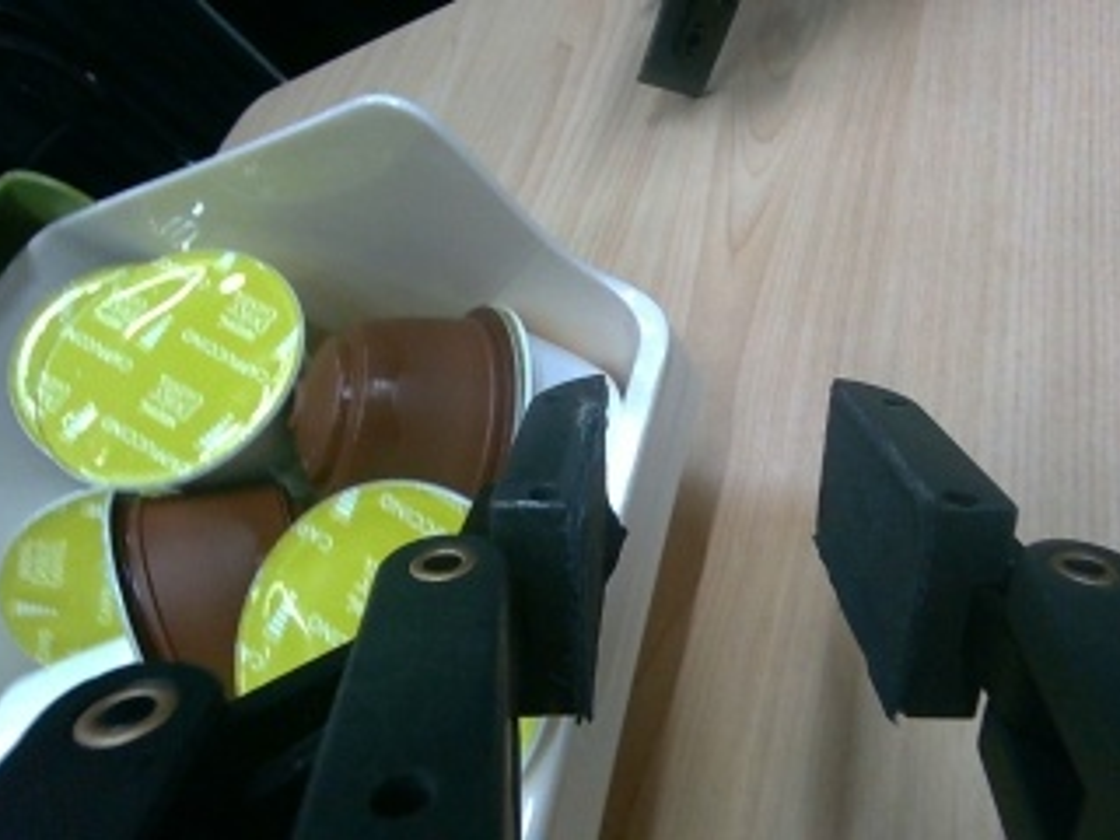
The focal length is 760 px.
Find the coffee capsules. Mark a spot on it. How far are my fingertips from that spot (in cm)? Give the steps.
Where the fingertips would meet: pixel (712, 471), depth: about 11.4 cm
Coffee capsules: pixel (162, 365), depth: about 14.9 cm
Ahead = object depth - fingertip depth = 14.9 - 11.4 = 3.5 cm
Right of the fingertips: about -10.5 cm
Down from the fingertips: about -1.8 cm
Total distance = sqrt(ahead^2 + right^2 + down^2) = sqrt(3.5^2 + (-10.5)^2 + (-1.8)^2) = 11.2 cm
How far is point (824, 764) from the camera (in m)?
0.148
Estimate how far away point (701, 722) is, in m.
0.165
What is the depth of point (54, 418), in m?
0.146
